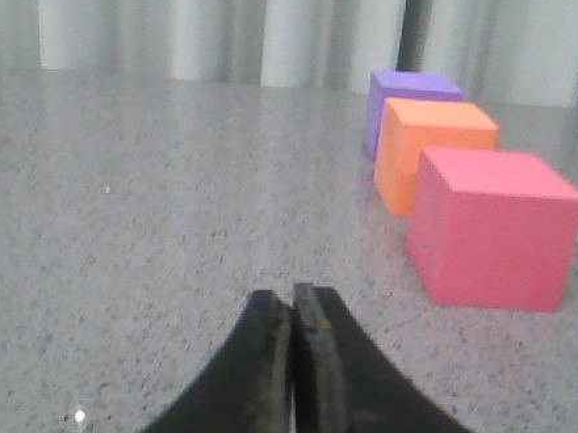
<question>distance camera the surface at column 419, row 139
Options: 76 centimetres | 53 centimetres | 27 centimetres | 38 centimetres</question>
<answer>38 centimetres</answer>
<question>How far from the surface at column 499, row 225 is the surface at column 419, row 139?
Options: 5 centimetres | 10 centimetres</question>
<answer>10 centimetres</answer>
<question>Tell me if the surface at column 87, row 234 is nearer to the camera than 18 centimetres.
Options: Yes | No</question>
<answer>No</answer>
<question>Of the surface at column 393, row 184 and the surface at column 213, row 277, which sits deeper in the scene?
Options: the surface at column 393, row 184 | the surface at column 213, row 277</question>
<answer>the surface at column 393, row 184</answer>
<question>How far off is the surface at column 499, row 225 from whoever took this picture?
Options: 29 centimetres | 57 centimetres | 113 centimetres | 15 centimetres</question>
<answer>29 centimetres</answer>
<question>Find the distance between the surface at column 87, row 234 and the surface at column 418, row 274.
Options: 17 centimetres | 9 centimetres | 33 centimetres</question>
<answer>17 centimetres</answer>
<question>What's the range from the camera to the surface at column 486, row 280?
Options: 30 centimetres | 51 centimetres | 85 centimetres | 143 centimetres</question>
<answer>30 centimetres</answer>
<question>Camera distance of the surface at column 418, row 274?
Options: 108 centimetres | 60 centimetres | 33 centimetres | 18 centimetres</question>
<answer>33 centimetres</answer>
